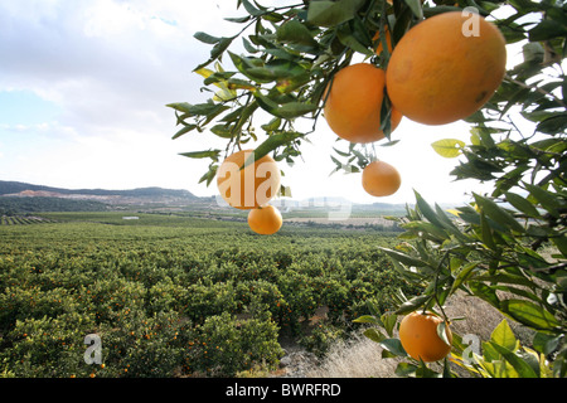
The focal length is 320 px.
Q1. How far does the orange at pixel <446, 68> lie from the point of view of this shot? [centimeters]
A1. 19.9 cm

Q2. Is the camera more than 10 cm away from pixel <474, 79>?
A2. Yes

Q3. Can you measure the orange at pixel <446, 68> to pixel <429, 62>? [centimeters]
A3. 1.2 cm

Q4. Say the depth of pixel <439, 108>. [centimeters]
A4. 21.1 cm

